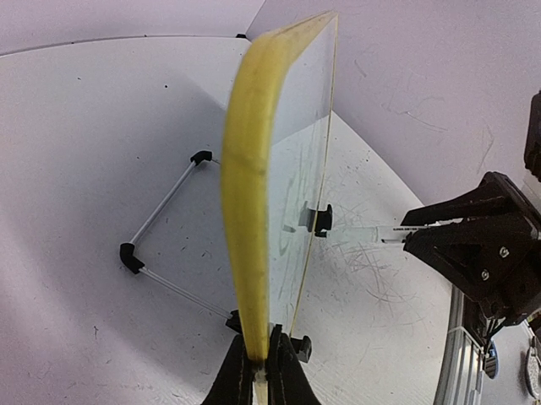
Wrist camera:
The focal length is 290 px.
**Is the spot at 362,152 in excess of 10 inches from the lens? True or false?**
true

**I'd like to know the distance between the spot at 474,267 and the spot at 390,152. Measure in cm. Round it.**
50

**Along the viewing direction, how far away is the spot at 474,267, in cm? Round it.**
15

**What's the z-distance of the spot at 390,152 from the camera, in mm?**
600

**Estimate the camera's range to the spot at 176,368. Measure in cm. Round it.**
17

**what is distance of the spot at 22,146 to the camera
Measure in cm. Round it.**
20

